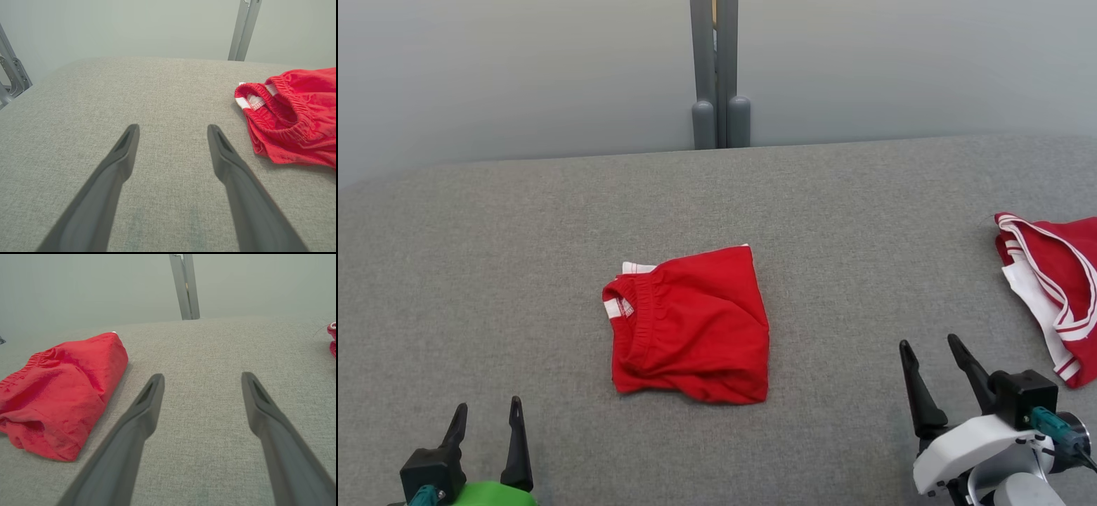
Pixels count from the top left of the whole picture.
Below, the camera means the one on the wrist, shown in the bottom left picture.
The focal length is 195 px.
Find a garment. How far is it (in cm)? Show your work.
Position in the image: (57, 392)
Endpoints: (19, 448), (73, 341)
Size in the image = sqrt((73 - 19)**2 + (448 - 341)**2) = 120 px
True size ~ 14.1 cm
Depth = focal length * true size / size in the image = 195 * 14.1 / 120 = 22.9 cm
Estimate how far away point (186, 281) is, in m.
0.697
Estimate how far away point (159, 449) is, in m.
0.191
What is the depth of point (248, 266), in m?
0.638
